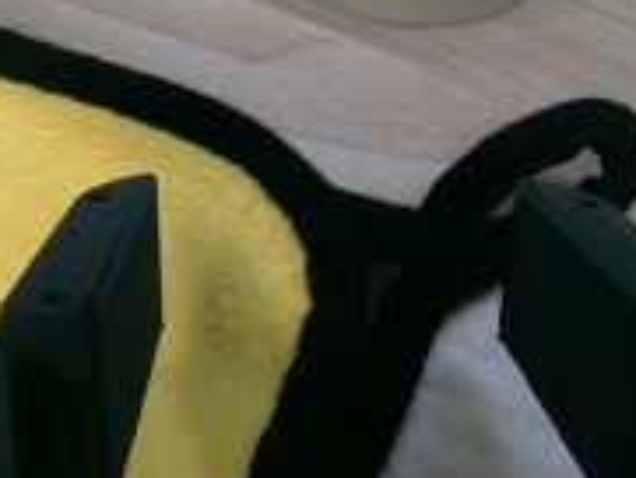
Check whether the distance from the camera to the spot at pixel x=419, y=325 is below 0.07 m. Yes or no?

no

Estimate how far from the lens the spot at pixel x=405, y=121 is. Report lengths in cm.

14.8 cm

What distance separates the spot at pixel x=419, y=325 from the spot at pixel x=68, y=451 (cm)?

6.9 cm

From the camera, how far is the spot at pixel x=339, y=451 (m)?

0.115 m

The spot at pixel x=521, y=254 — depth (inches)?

3.6 in

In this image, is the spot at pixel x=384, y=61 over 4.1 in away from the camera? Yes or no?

yes

